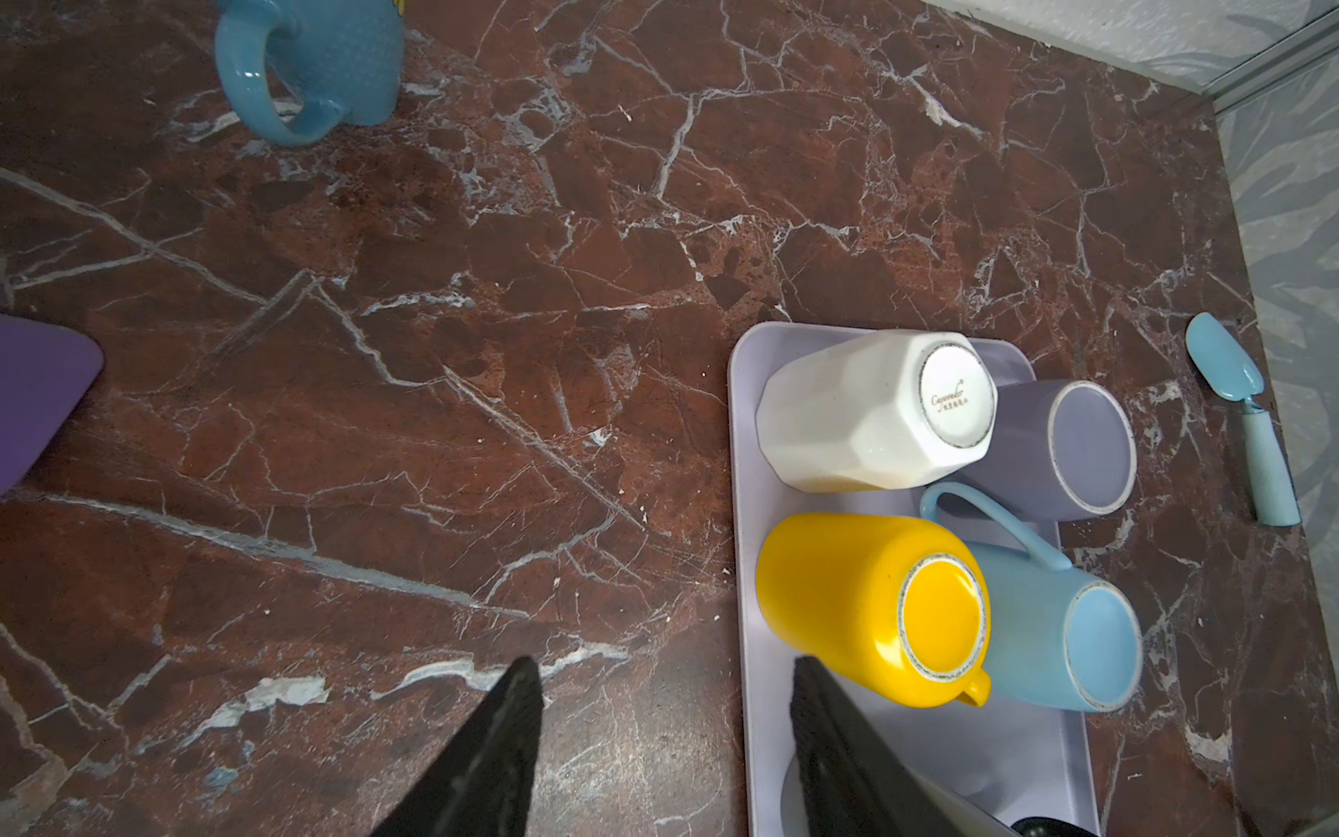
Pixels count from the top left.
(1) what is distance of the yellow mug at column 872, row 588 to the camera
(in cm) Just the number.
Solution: 20.7
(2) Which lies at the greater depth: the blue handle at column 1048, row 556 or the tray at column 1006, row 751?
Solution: tray
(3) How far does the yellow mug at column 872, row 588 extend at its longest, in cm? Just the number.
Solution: 11.3
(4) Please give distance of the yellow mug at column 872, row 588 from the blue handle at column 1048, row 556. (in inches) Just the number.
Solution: 4.4
